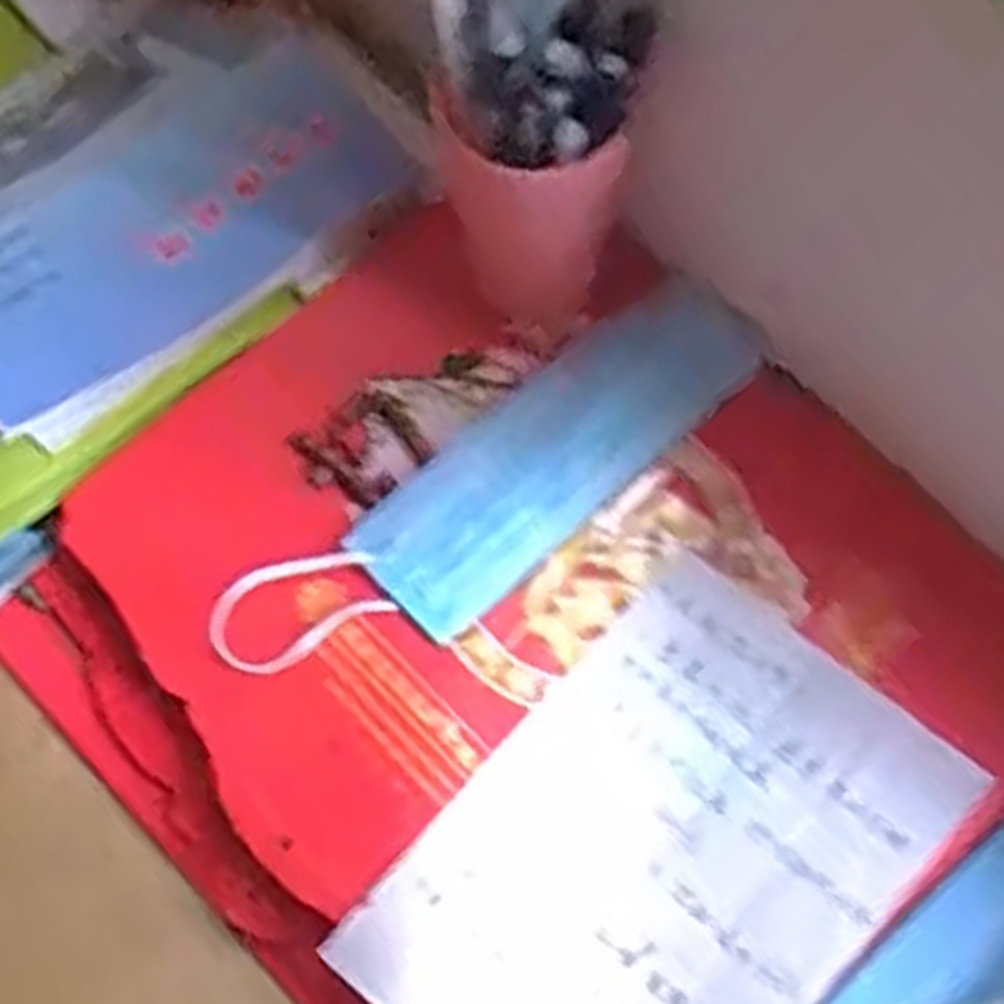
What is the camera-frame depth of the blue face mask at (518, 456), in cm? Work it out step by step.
Edges: (240, 673), (746, 320)
Actual size parallel to the image plane ≈ 24.0 cm
Size in the image = √((746 - 240)² + (673 - 320)²) = 617 px
Focal length ≈ 1410 px
Depth = focal length × actual size / size in the image = 1410 × 24.0 / 617 = 54.8 cm
